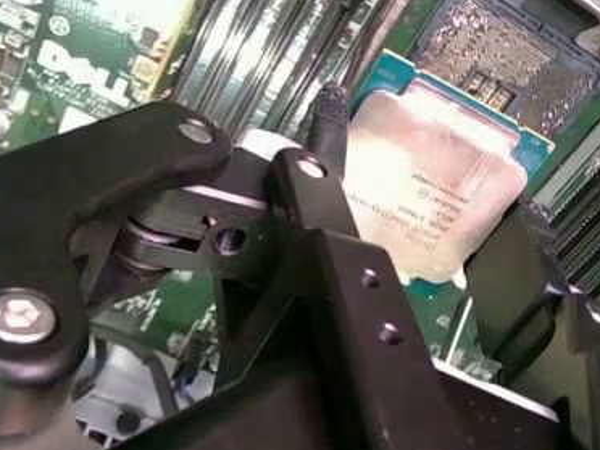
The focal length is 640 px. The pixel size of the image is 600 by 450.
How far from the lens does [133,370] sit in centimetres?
27.6

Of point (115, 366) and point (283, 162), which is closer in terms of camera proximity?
point (283, 162)

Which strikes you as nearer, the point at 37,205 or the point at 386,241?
the point at 37,205

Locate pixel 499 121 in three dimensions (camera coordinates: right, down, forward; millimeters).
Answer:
(45, -23, 142)

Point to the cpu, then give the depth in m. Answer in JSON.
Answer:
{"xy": [429, 187], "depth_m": 0.143}

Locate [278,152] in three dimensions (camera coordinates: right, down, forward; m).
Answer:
(-0.004, -0.013, 0.114)

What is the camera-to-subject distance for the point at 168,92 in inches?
7.30

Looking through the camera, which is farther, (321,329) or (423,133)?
(423,133)

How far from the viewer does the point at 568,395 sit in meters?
0.092

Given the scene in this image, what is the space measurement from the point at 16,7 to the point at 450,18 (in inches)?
4.58

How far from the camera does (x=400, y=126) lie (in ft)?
0.449

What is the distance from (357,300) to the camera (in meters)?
0.080

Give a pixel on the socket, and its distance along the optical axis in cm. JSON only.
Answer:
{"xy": [512, 45], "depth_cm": 16.5}

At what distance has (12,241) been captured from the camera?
0.072m

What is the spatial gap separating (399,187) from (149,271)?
63 mm

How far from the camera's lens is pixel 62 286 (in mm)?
70

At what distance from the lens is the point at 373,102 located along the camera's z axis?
0.444 ft

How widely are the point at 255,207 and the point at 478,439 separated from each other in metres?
0.049

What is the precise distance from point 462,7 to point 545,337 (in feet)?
0.297
